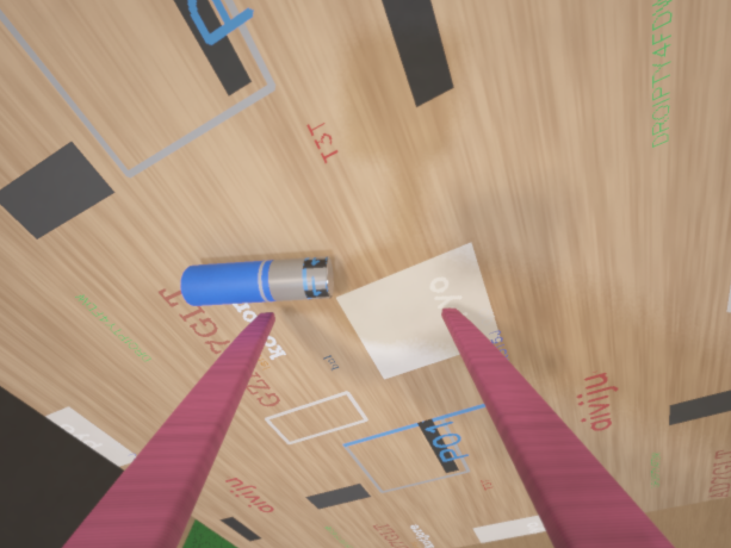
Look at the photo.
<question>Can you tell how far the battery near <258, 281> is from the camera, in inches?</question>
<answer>Approximately 4.9 in.</answer>
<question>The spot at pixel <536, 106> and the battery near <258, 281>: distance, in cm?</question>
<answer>Around 14.1 cm, point to point.</answer>
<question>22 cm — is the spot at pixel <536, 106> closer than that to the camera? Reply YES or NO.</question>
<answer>YES</answer>
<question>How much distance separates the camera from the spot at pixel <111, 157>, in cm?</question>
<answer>Its depth is about 11.8 cm.</answer>
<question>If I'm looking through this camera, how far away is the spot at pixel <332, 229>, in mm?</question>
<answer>Estimated at 133 mm.</answer>
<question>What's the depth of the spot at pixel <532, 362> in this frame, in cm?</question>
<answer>I'd say 17.2 cm.</answer>
